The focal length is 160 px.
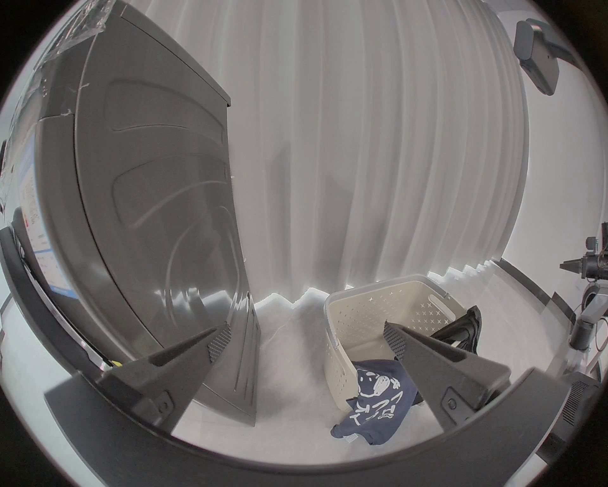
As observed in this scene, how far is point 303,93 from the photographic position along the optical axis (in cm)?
42.0

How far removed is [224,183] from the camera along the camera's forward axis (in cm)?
33.2

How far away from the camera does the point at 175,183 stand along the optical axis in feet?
0.532

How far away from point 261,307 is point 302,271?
290 millimetres

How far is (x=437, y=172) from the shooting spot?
2.040 feet

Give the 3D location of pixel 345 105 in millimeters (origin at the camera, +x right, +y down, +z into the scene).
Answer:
(146, -479, 461)

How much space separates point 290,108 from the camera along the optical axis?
0.422m

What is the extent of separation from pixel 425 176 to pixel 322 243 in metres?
0.571

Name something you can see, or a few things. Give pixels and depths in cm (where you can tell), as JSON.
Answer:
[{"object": "cream laundry basket", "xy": [393, 305], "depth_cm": 51.5}, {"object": "dark washing machine", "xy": [145, 210]}, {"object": "navy printed shirt", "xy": [373, 396]}]

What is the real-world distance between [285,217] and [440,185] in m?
0.785

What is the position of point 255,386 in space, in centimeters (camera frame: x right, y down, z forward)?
(-15.9, 46.9, 42.2)

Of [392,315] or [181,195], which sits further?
[392,315]

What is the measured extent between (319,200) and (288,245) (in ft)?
0.744

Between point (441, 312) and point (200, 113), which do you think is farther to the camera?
point (441, 312)

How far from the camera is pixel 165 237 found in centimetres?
14.7

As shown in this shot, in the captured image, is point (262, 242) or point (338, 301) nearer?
point (338, 301)

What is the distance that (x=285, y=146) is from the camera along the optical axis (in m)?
0.493

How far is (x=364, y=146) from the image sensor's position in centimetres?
50.3
